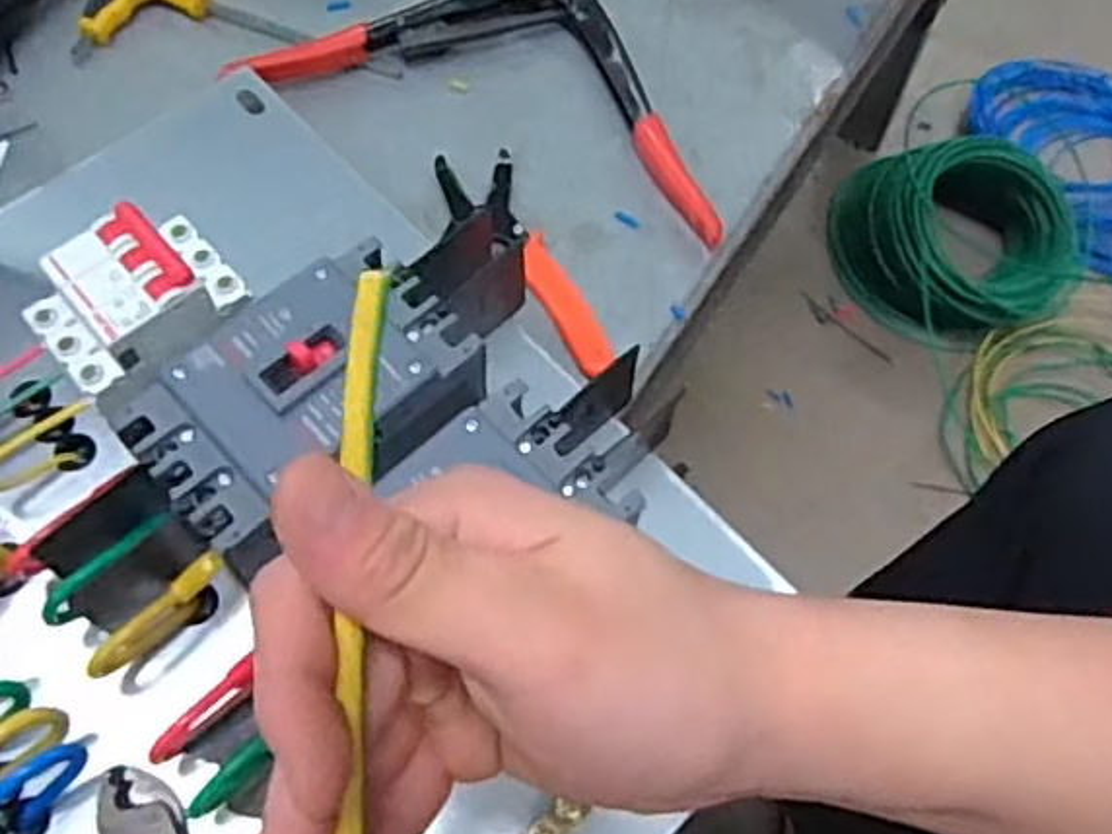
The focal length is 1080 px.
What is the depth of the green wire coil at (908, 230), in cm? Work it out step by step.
Opposite edges: (826, 238), (1078, 238)
Physical size ≈ 24.8 cm
Size in pixels = 1078 - 826 = 252 px
Distance = focal length × physical size / size in pixels = 1080 × 24.8 / 252 = 106.3 cm
